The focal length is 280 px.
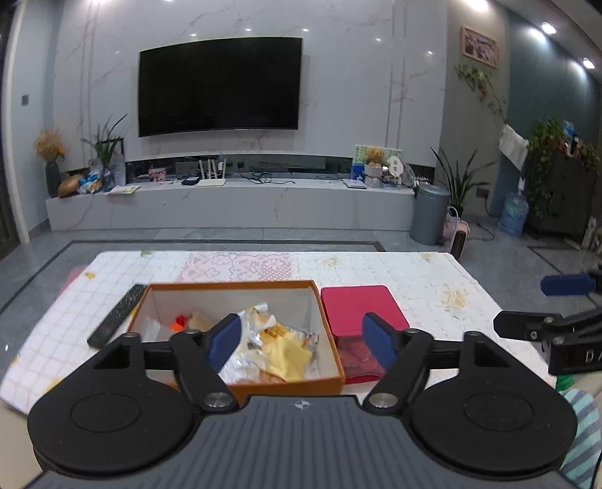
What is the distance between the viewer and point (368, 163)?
1941 millimetres

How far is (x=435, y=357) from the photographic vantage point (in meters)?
0.086

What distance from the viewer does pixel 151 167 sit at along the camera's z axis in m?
1.930

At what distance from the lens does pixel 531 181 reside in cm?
190.3

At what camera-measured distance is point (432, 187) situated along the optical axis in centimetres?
174.8

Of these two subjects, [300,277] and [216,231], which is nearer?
[300,277]

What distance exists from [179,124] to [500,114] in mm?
2621

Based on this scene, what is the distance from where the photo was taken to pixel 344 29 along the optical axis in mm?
1519

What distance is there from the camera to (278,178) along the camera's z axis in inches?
77.89

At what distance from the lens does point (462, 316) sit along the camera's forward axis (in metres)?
0.557

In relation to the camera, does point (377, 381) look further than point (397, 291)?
No

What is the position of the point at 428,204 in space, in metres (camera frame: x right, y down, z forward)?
(0.845, -0.315, 1.727)

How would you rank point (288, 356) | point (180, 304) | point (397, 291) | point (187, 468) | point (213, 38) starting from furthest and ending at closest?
point (213, 38) > point (397, 291) > point (180, 304) > point (288, 356) > point (187, 468)

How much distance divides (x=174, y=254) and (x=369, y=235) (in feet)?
4.689

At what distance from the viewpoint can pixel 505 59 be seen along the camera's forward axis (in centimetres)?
152.2

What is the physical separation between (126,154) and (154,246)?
88.7cm

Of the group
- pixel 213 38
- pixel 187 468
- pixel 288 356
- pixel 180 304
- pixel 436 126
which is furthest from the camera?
pixel 436 126

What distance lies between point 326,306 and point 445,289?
412mm

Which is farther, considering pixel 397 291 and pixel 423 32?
pixel 423 32

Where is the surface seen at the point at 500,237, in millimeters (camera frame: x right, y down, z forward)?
(1760, -124, 2030)

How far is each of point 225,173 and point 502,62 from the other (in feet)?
8.496

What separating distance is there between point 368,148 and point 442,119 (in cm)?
68.9

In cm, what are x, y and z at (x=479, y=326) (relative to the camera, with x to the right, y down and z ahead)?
(39.7, 16.8, 52.3)
